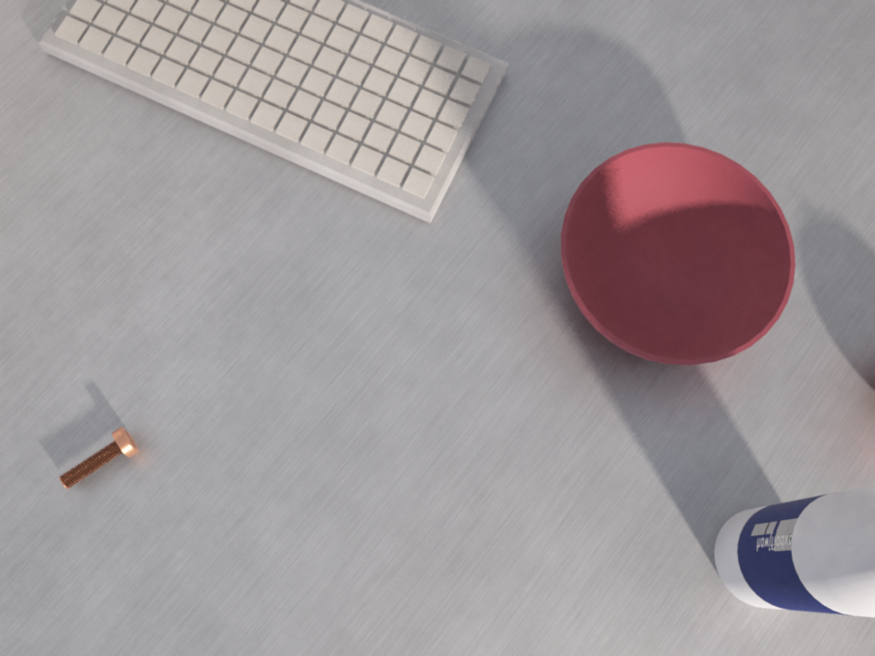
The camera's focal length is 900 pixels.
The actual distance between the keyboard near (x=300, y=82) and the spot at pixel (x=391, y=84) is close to 2.5 in.
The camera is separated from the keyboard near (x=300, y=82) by 24.4 in.
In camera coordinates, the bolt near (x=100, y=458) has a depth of 21.6 in.
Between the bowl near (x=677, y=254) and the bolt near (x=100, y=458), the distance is 15.5 in.
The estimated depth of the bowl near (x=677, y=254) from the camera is 23.9 in.
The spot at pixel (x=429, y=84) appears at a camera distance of 24.4 in.
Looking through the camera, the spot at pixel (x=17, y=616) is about 21.0 in away.
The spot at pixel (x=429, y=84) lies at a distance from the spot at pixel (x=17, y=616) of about 16.8 in.
